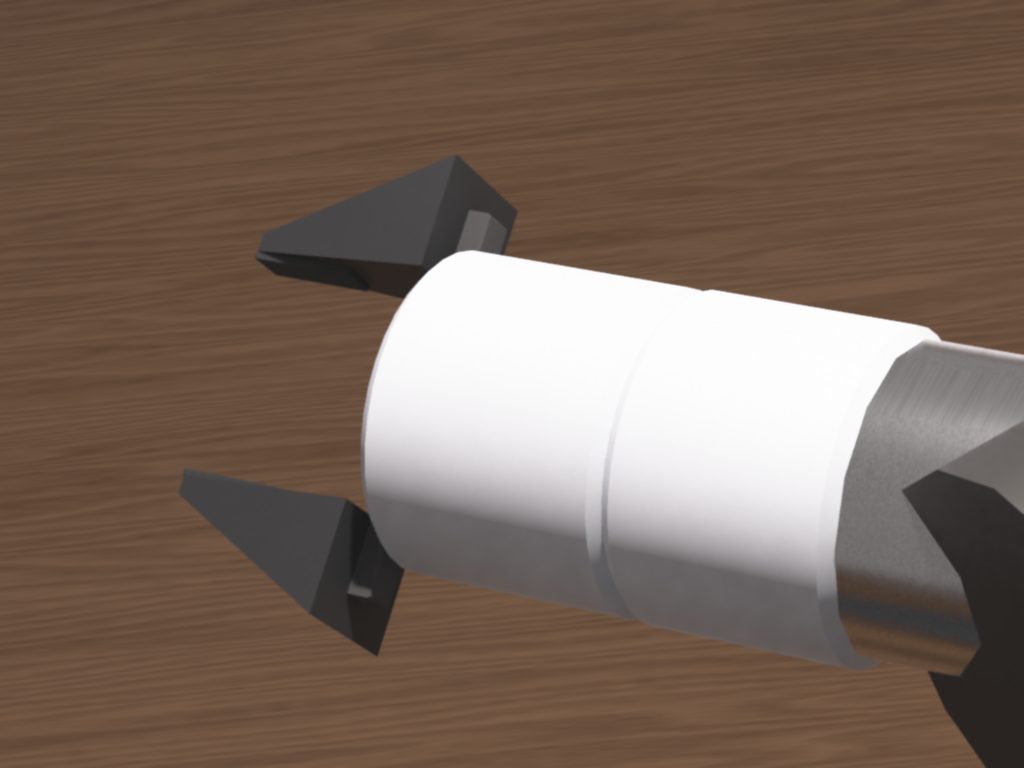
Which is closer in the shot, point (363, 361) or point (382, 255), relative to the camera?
point (382, 255)

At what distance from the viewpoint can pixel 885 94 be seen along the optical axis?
264.2cm

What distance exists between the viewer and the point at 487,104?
8.785ft

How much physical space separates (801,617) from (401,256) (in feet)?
0.441

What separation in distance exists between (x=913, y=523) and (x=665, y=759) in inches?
56.43

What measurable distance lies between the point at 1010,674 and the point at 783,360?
0.082 meters

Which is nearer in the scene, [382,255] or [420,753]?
[382,255]

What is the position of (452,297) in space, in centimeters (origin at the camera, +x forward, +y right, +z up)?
(87.0, -1.3, 1.9)

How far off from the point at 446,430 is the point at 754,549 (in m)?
0.076

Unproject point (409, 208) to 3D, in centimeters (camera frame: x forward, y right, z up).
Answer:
(90.2, -2.3, 4.0)

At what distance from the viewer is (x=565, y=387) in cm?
84.7

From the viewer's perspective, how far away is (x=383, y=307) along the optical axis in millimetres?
2537

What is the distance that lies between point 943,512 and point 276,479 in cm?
164.9

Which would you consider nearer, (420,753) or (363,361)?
(420,753)

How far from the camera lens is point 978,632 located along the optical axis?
810mm

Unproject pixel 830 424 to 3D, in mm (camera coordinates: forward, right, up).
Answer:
(819, 66, -8)

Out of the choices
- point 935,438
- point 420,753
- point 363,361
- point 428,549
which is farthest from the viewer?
point 363,361

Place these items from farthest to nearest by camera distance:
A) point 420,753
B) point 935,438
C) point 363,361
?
point 363,361 → point 420,753 → point 935,438

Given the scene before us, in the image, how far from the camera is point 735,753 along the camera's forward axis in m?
2.229

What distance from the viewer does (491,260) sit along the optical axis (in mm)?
885

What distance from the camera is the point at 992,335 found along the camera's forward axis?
2460mm

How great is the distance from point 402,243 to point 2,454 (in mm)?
1602

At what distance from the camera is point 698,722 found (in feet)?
7.380
